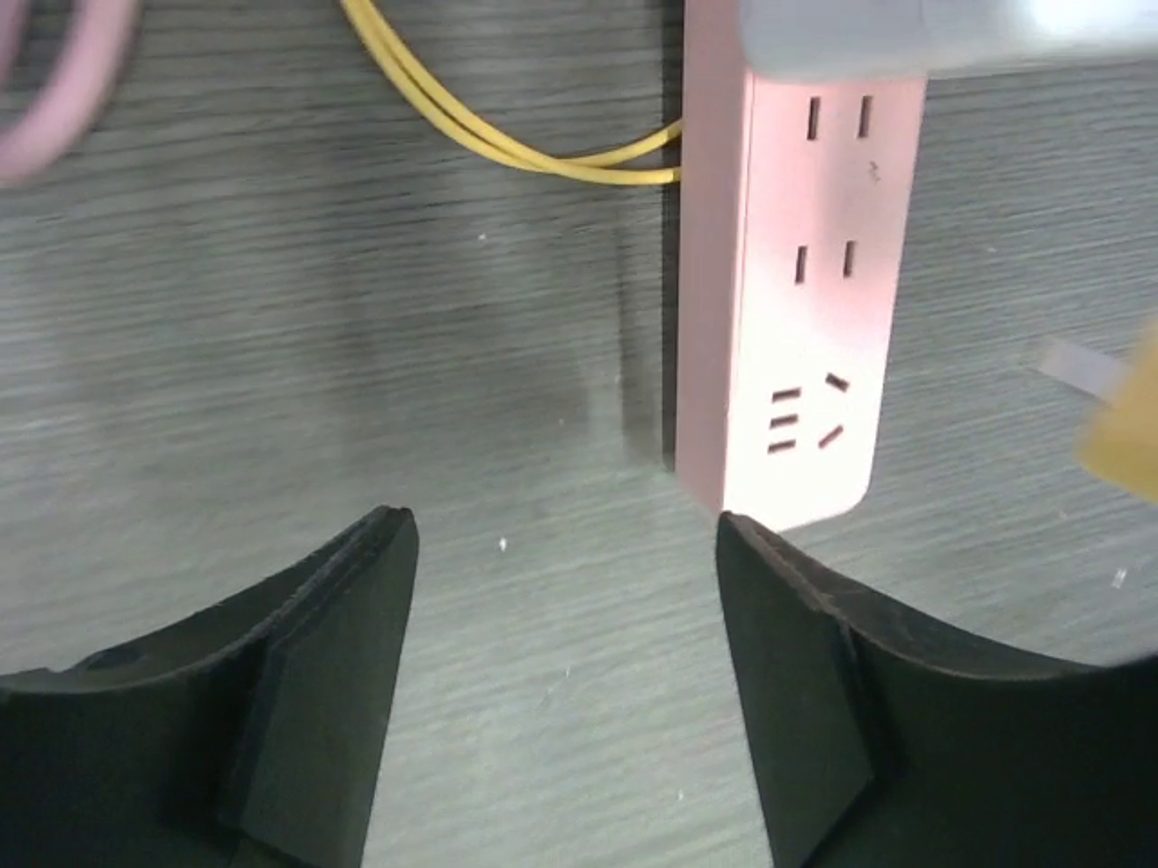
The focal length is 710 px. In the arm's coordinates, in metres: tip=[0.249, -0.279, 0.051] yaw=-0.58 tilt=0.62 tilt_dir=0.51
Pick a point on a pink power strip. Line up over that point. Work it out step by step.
Pink power strip: pixel (798, 170)
Spot straight below the gripper: (523, 467)
Gap right in the picture: about 0.049 m
Gap up in the picture: about 0.070 m
Picture right, in the arm's axes = (cos(yaw), sin(yaw)) = (cos(-0.58), sin(-0.58)) = (0.836, -0.548)
Picture up, in the arm's axes = (-sin(yaw), cos(yaw)) = (0.548, 0.836)
Move = gap right * picture right + gap up * picture up = 0.049 * (0.836, -0.548) + 0.070 * (0.548, 0.836) = (0.079, 0.032) m
Target = tip + move = (0.249, -0.279) + (0.079, 0.032) = (0.328, -0.247) m
Length of the move = sqrt(0.079^2 + 0.032^2) = 0.085 m
Lined up to begin with (within 0.02 m)? 0.085 >= 0.02, so no
